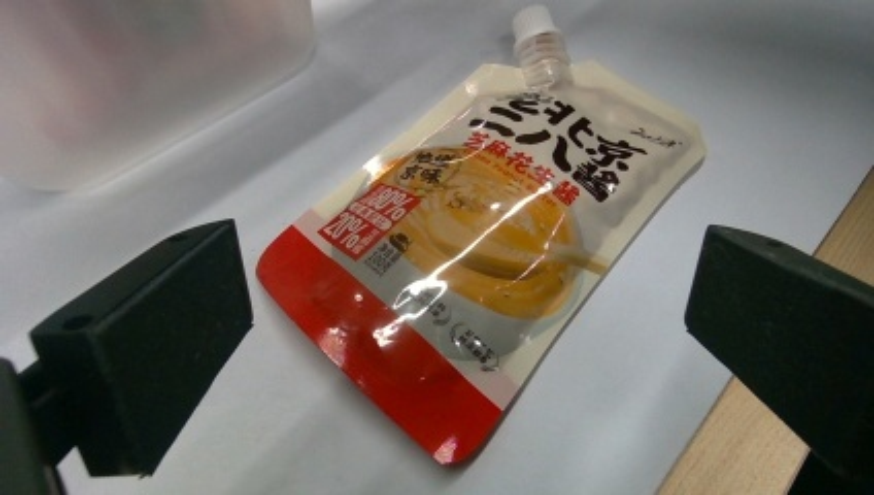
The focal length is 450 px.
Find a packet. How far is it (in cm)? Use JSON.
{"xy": [431, 273], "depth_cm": 13.3}
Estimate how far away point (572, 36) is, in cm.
21.7
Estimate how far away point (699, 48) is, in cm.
21.4
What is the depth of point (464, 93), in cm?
18.3
